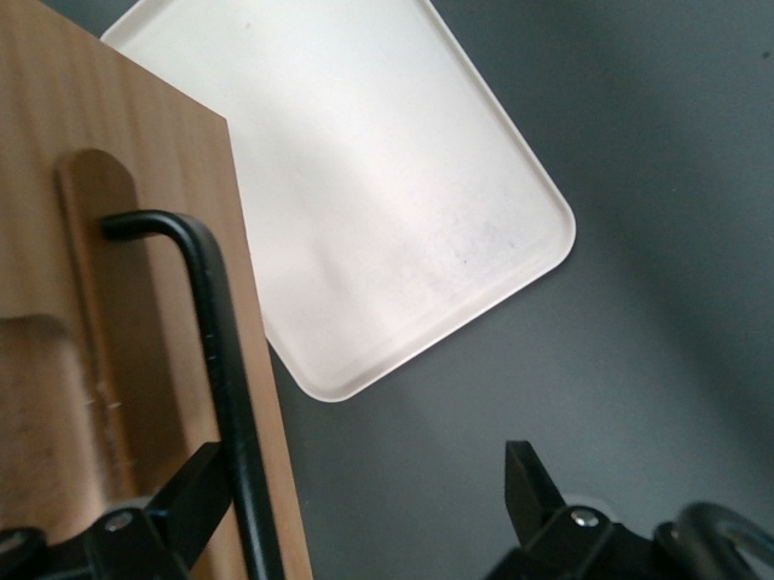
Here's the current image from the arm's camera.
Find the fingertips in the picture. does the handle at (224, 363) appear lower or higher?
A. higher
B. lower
A. higher
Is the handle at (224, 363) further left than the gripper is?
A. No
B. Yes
B. Yes
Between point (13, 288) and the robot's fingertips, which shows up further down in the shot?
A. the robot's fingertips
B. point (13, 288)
A. the robot's fingertips
